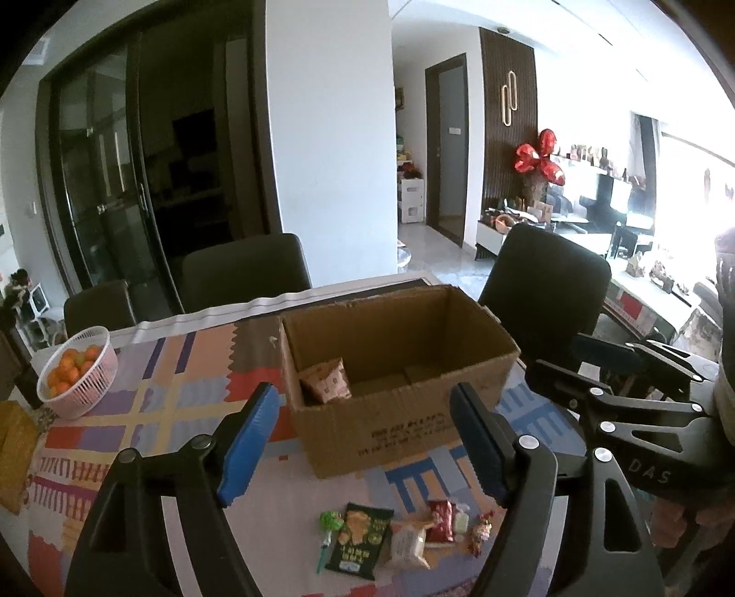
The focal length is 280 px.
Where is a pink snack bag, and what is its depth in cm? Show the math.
Pixel: (329, 380)
Edge pixels: (306, 388), (346, 377)
Size in the image = √((346 - 306)² + (388 - 377)²) = 41 px
True size ≈ 5.5 cm
Depth = focal length × true size / size in the image = 280 × 5.5 / 41 = 37.6 cm
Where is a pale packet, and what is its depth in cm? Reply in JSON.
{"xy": [411, 543], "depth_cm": 20.2}
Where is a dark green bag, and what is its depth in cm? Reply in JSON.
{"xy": [359, 537], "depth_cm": 22.4}
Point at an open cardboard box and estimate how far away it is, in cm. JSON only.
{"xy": [395, 395], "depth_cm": 22.7}
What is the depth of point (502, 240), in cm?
208.6
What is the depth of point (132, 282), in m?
1.302
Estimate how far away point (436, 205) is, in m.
3.392
